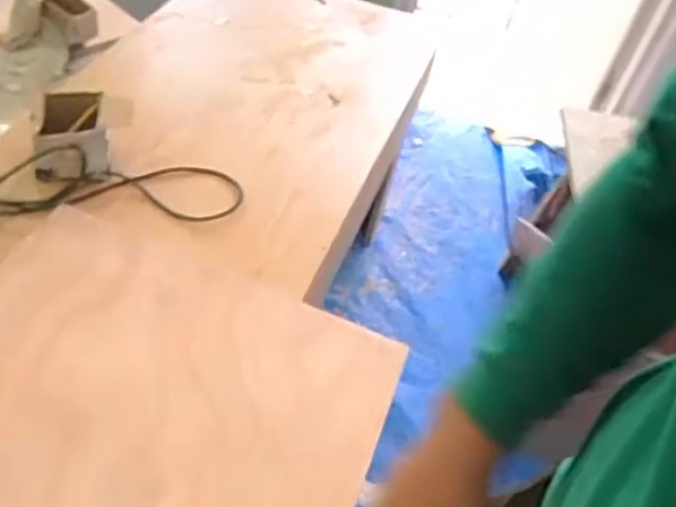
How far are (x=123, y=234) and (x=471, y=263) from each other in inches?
49.87

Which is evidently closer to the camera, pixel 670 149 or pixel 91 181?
pixel 670 149

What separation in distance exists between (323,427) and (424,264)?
1.18m

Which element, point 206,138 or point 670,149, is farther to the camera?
point 206,138

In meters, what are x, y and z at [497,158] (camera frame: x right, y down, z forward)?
(0.508, -0.314, 2.428)

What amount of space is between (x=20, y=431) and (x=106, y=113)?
575 mm

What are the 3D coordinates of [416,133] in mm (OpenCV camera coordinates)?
(260, -410, 2491)

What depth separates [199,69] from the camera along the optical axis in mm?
1412

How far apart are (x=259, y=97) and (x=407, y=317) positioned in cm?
75.9

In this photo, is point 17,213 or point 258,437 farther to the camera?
point 17,213

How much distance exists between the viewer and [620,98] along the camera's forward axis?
2.37 metres

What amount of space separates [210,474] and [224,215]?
1.372 feet

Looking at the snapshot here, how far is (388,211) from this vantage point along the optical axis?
2.18m

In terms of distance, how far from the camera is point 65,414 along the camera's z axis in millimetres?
830

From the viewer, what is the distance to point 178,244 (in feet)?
3.44

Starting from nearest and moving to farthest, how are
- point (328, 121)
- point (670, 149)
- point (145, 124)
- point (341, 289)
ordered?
point (670, 149) < point (145, 124) < point (328, 121) < point (341, 289)

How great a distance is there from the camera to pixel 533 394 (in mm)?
511

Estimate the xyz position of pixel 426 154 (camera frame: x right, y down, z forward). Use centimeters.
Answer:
(28.5, -33.2, 243.2)

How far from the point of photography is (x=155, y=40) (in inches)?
59.21

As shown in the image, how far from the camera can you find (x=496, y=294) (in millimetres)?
1997

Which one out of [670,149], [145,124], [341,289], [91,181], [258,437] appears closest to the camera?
[670,149]

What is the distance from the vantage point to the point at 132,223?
1.05 m

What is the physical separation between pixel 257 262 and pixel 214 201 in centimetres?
13.6
